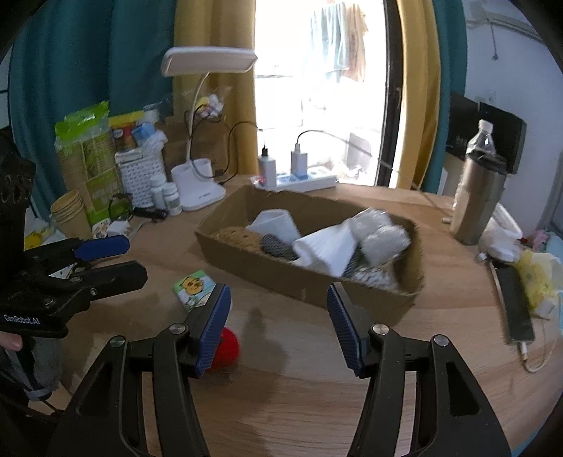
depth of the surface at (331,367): 17.5 cm
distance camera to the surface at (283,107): 164.4 cm
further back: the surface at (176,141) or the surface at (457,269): The surface at (176,141)
